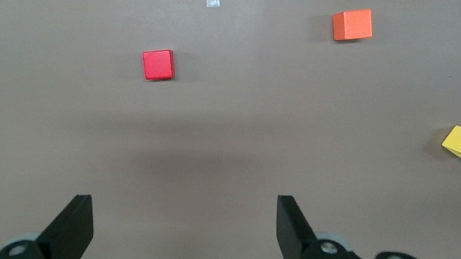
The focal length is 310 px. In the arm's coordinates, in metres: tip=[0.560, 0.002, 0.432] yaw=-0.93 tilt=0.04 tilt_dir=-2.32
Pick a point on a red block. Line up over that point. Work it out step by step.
Red block: at (158, 62)
Spot straight below the gripper: (198, 87)
Gap right in the picture ≈ -0.067 m
Gap up in the picture ≈ 0.052 m
Picture right, in the arm's axes = (cos(yaw), sin(yaw)) = (cos(-0.93), sin(-0.93)) = (0.598, -0.802)
Picture up, in the arm's axes = (-sin(yaw), cos(yaw)) = (0.802, 0.598)
Move = gap right * picture right + gap up * picture up = -0.067 * (0.598, -0.802) + 0.052 * (0.802, 0.598) = (0.002, 0.085) m
Target = tip + move = (0.560, 0.002) + (0.002, 0.085) = (0.562, 0.087) m
Distance to move = sqrt(0.002^2 + 0.085^2) = 0.085 m
Already lined up (within 0.02 m)? 0.085 >= 0.02, so no
